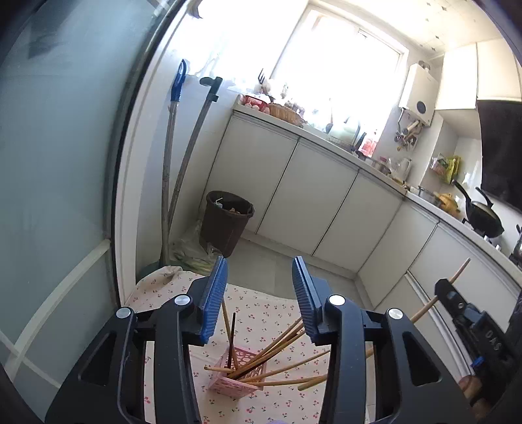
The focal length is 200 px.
(1) I need the width of the dark waste bin located at [223, 225]. Tell me briefly.
Solution: That'd be about 21.5cm.
(2) Compute the norm of the vector from the pink lattice holder located at [243, 358] to the cherry-print cloth located at [263, 315]. Tell me briefly.
Solution: Approximately 19.9cm.
